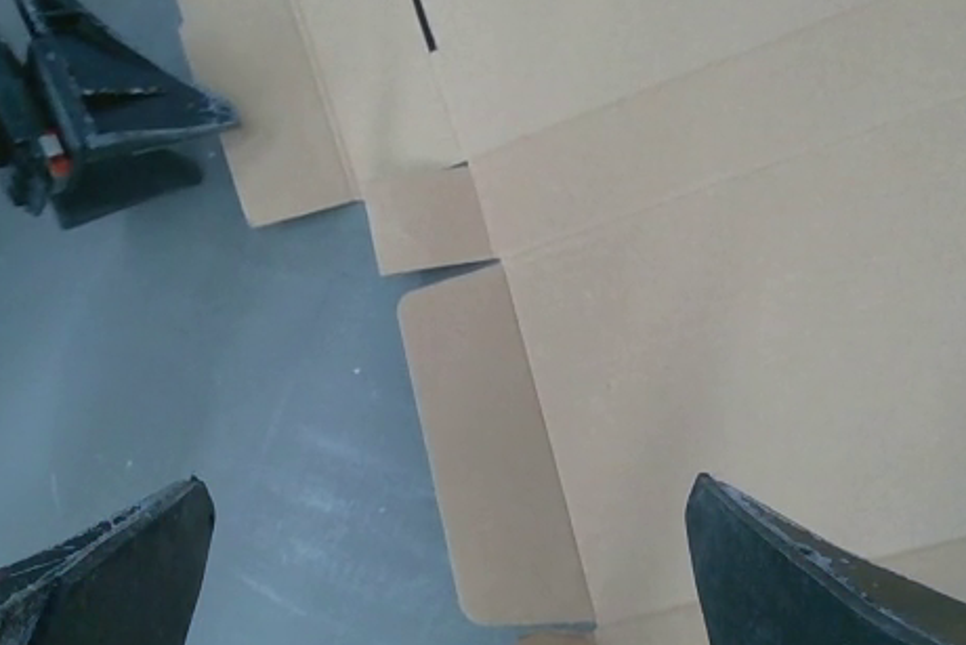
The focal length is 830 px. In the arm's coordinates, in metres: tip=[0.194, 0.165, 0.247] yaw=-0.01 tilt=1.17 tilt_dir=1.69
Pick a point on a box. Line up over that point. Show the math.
Box: at (788, 209)
Going straight down, the gripper lands at: (610, 572)
Offset right in the image ≈ 0.089 m
Offset up in the image ≈ 0.162 m
Image right, in the arm's axes = (cos(yaw), sin(yaw)) = (cos(-0.01), sin(-0.01)) = (1.000, -0.010)
Image up, in the arm's axes = (-sin(yaw), cos(yaw)) = (0.010, 1.000)
Move = offset right · image right + offset up · image up = 0.089 · (1.000, -0.010) + 0.162 · (0.010, 1.000) = (0.091, 0.161) m
New position = tip + move = (0.194, 0.165) + (0.091, 0.161) = (0.285, 0.326) m
Distance to move = √(0.091² + 0.161²) = 0.185 m
Lined up to begin with (within 0.02 m)? 0.185 ≥ 0.02, so no
